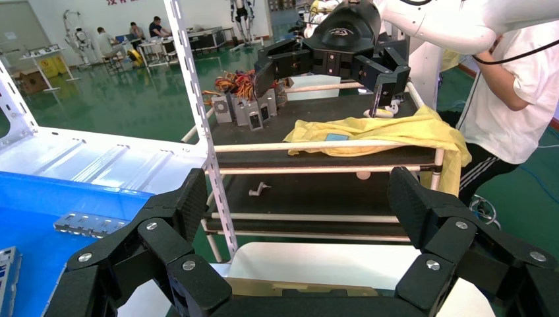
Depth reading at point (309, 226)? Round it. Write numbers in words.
One hundred forty centimetres

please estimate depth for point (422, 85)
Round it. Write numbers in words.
One hundred eighty centimetres

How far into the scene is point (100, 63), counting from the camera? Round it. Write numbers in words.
Six hundred fifty-three centimetres

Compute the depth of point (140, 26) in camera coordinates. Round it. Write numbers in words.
Six hundred twenty-seven centimetres

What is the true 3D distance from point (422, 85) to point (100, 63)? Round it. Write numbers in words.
Seven hundred thirteen centimetres

